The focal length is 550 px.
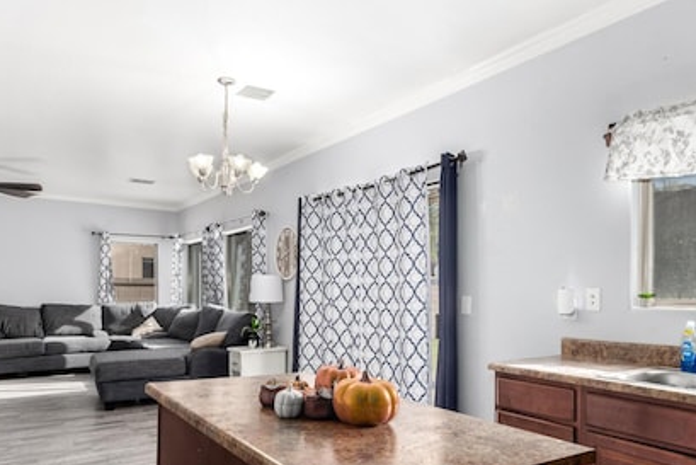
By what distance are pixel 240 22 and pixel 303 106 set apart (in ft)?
4.41

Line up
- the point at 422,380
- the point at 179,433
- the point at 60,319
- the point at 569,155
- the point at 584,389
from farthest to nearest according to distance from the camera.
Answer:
the point at 60,319 → the point at 422,380 → the point at 569,155 → the point at 584,389 → the point at 179,433

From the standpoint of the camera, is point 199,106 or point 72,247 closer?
point 199,106

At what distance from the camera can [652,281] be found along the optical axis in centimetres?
265

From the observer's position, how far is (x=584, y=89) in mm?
2932

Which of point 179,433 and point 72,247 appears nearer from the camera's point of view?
point 179,433

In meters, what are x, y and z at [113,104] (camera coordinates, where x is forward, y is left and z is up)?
(4.27, 1.81, 0.97)

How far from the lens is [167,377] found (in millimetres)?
5527

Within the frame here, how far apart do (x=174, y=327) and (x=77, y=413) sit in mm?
2369

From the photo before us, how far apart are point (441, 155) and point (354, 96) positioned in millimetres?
862

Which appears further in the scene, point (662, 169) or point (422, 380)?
point (422, 380)

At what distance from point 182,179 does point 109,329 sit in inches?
105

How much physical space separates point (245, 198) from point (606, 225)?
4.62 meters

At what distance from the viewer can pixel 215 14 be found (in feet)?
9.45

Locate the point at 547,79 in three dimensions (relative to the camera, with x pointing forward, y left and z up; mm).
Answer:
(3130, -1091, 831)

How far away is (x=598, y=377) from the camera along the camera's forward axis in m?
2.18

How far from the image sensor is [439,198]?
3605 mm

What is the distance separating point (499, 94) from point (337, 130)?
1.73 metres

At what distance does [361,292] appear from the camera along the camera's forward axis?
430cm

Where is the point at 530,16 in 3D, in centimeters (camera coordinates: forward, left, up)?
(293, -93, 109)

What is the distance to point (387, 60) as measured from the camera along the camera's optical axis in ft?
11.3

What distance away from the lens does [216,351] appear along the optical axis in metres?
5.69

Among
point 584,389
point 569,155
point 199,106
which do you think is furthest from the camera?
point 199,106
